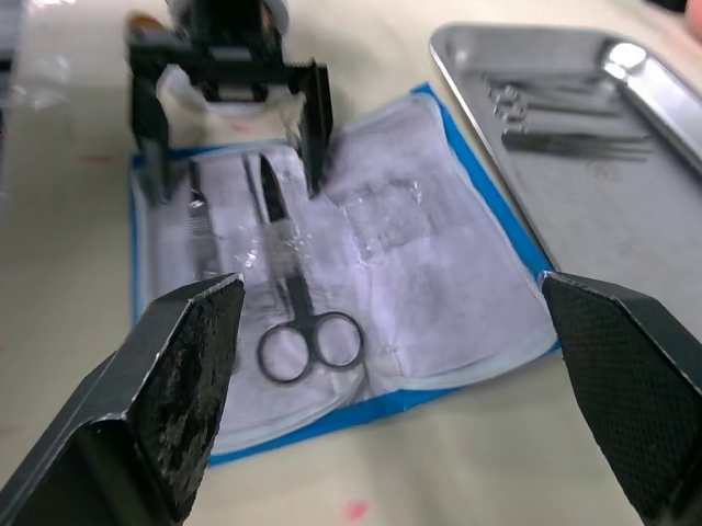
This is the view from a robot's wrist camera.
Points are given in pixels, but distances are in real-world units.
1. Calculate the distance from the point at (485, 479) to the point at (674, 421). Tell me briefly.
Estimated: 115 mm.
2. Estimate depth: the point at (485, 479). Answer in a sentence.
The depth is 159 mm.
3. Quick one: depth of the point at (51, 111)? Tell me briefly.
Close to 249 mm.
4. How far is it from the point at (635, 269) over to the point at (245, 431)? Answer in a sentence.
They're about 215 mm apart.
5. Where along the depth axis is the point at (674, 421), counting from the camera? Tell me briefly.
61 mm, roughly.
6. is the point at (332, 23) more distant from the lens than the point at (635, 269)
yep
